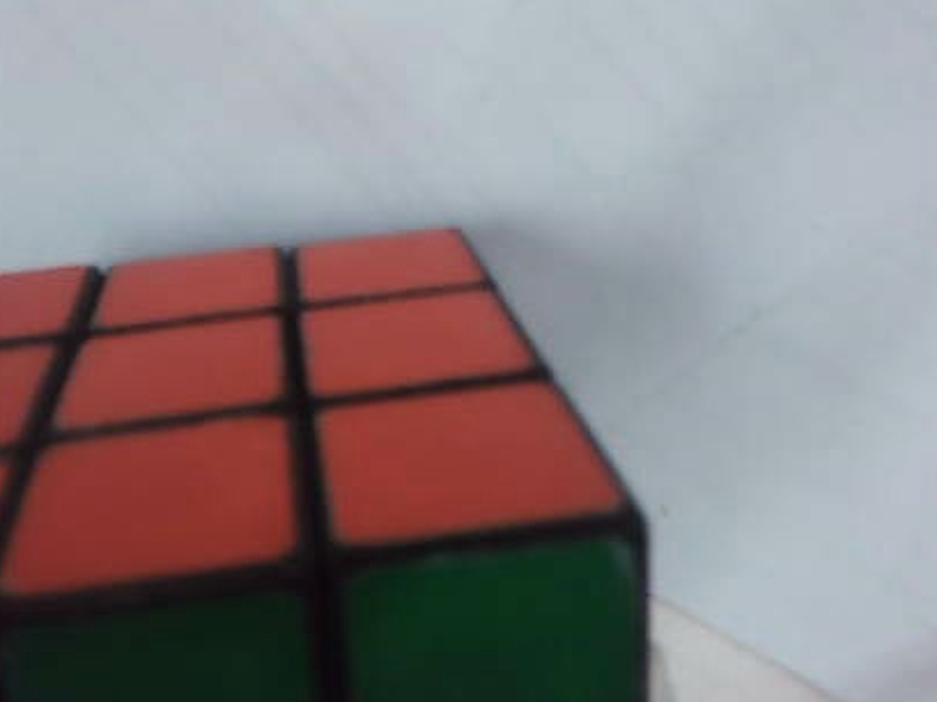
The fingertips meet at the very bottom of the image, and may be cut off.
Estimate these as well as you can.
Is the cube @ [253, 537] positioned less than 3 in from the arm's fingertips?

yes

